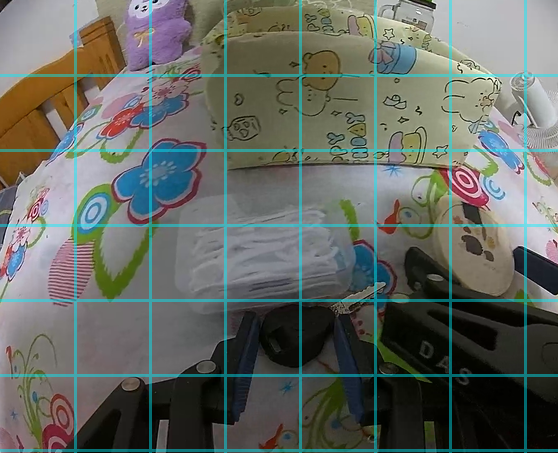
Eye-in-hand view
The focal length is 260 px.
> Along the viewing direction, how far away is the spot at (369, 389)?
About 0.061 m.
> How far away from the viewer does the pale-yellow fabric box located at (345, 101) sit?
About 0.131 m.
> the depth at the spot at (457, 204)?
About 0.153 m.
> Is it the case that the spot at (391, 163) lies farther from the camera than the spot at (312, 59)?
Yes.
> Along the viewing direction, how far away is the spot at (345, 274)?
About 0.119 m.
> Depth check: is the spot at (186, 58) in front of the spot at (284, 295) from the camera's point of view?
No.
